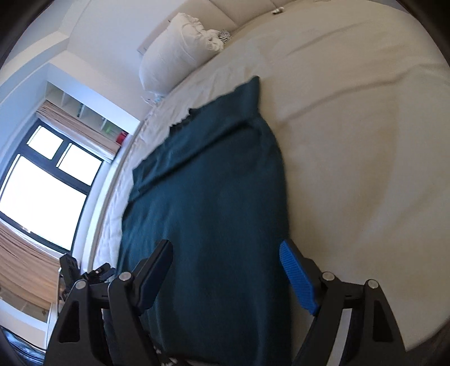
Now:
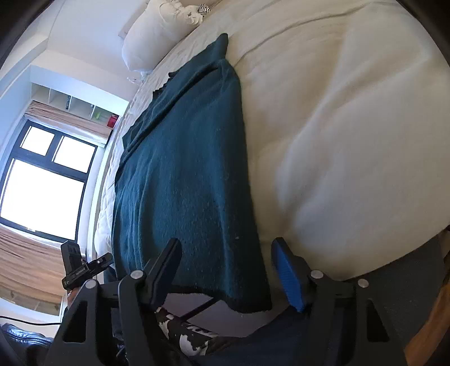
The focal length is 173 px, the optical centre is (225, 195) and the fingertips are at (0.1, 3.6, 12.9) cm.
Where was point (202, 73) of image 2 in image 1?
[233, 128]
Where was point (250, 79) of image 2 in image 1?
[296, 162]
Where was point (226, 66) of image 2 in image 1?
[266, 132]
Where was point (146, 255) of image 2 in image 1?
[166, 330]
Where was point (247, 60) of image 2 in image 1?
[291, 130]
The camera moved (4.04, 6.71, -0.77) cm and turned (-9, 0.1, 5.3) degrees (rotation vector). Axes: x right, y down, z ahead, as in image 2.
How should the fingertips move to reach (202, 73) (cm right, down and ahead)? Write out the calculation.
In image 1: (233, 128)
Lens distortion: too large to triangulate
Depth ≈ 23.5 cm
Right of the camera ≈ -3.9 cm
Down from the camera ≈ -20.4 cm
Offset = (right, down, depth) - fingertips = (-3.9, -20.4, 23.5) - (0.1, 3.6, 12.9) = (-4.0, -24.0, 10.6) cm
Between the fingers? no
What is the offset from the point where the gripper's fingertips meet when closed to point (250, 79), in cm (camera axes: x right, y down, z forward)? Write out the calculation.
In image 1: (296, 162)
Lens distortion: too large to triangulate
Depth ≈ 17.0 cm
Right of the camera ≈ 2.9 cm
Down from the camera ≈ -13.7 cm
Offset = (right, down, depth) - fingertips = (2.9, -13.7, 17.0) - (0.1, 3.6, 12.9) = (2.8, -17.3, 4.1) cm
Between the fingers? no
